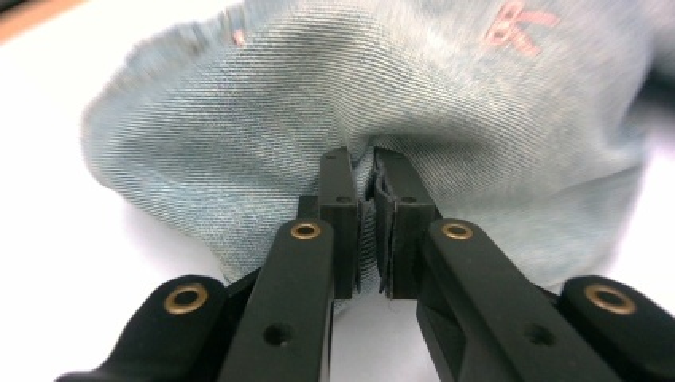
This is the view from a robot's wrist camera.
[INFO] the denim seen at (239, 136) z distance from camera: 0.11 meters
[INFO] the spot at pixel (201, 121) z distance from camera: 0.11 meters
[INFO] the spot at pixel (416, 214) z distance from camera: 0.08 meters
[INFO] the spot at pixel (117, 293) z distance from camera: 0.15 meters
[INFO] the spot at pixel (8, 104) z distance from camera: 0.22 meters
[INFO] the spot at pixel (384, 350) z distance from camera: 0.13 meters
